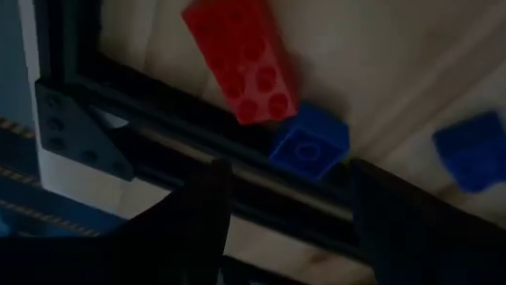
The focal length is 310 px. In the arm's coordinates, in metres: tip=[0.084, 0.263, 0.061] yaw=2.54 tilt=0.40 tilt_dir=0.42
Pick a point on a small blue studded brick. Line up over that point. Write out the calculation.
Small blue studded brick: at (482, 158)
Spot straight below the gripper: (315, 80)
Offset right in the picture ≈ 0.085 m
Offset up in the picture ≈ -0.027 m
Picture right, in the arm's axes = (cos(yaw), sin(yaw)) = (cos(2.54), sin(2.54)) = (-0.824, 0.566)
Picture up, in the arm's axes = (-sin(yaw), cos(yaw)) = (-0.566, -0.824)
Move = offset right * picture right + offset up * picture up = 0.085 * (-0.824, 0.566) + (-0.027) * (-0.566, -0.824) = (-0.055, 0.070) m
Target = tip + move = (0.084, 0.263) + (-0.055, 0.070) = (0.029, 0.333) m
Distance to move = sqrt((-0.055)^2 + 0.070^2) = 0.089 m
Lined up before moving (within 0.02 m)? 0.089 >= 0.02, so no
